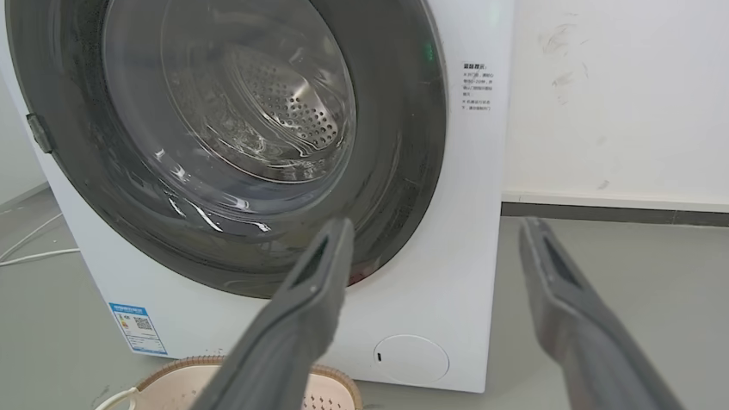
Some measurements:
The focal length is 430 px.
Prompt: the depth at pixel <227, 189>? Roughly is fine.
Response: 61 cm

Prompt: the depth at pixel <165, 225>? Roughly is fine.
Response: 58 cm

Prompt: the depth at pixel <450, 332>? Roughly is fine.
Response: 58 cm

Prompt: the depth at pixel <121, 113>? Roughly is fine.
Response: 56 cm

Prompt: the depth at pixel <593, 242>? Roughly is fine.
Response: 97 cm

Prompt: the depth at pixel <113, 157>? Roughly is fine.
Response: 56 cm

